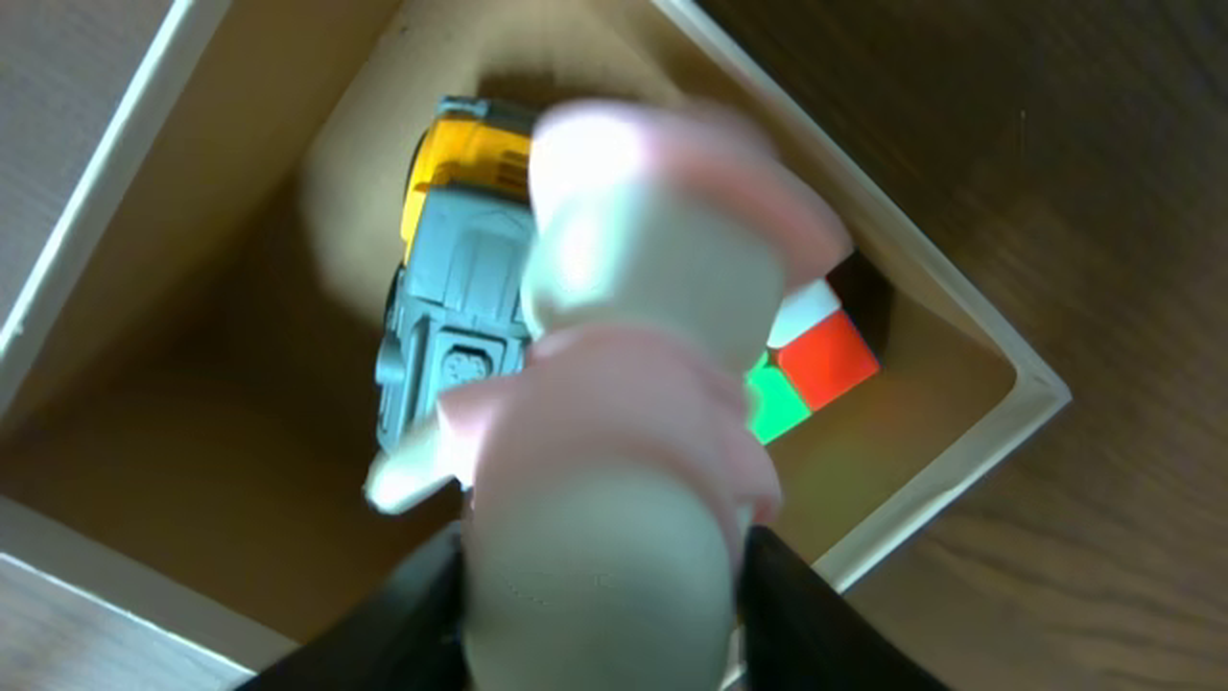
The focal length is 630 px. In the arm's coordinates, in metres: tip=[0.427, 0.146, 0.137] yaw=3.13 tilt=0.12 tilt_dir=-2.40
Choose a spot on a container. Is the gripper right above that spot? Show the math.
Container: at (188, 338)
Where the gripper would land: (606, 571)
Gap right in the image ≈ -0.141 m
Gap up in the image ≈ -0.011 m, after correcting for the viewing angle (in raw pixels, the point is above the landing spot)
Image right, in the arm's axes = (cos(yaw), sin(yaw)) = (cos(3.13), sin(3.13)) = (-1.000, 0.012)
Image up, in the arm's axes = (-sin(yaw), cos(yaw)) = (-0.012, -1.000)
Move = gap right * image right + gap up * image up = -0.141 * (-1.000, 0.012) + (-0.011) * (-0.012, -1.000) = (0.141, 0.009) m
Target = tip + move = (0.427, 0.146) + (0.141, 0.009) = (0.568, 0.155) m
Distance to move = sqrt(0.141^2 + 0.009^2) = 0.141 m
Lined up (within 0.02 m)? 0.141 >= 0.02, so no
